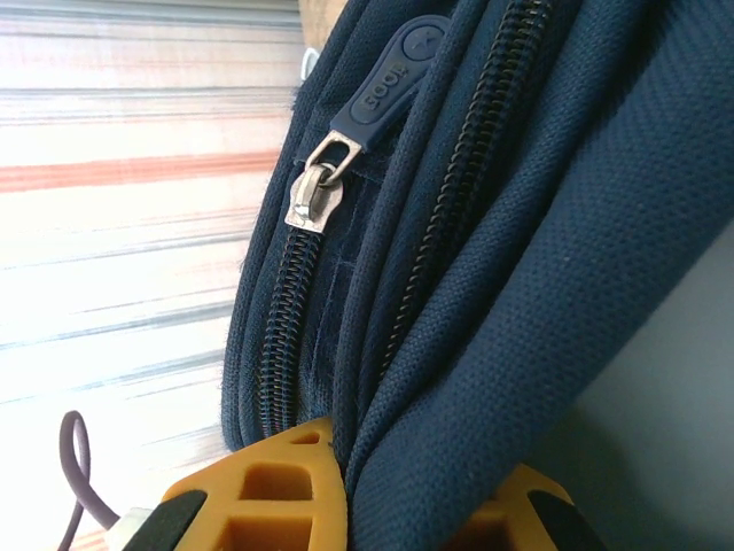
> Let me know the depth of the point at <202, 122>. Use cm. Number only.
69.1
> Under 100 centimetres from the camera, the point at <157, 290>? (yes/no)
Yes
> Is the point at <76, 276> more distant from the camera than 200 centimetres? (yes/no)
No
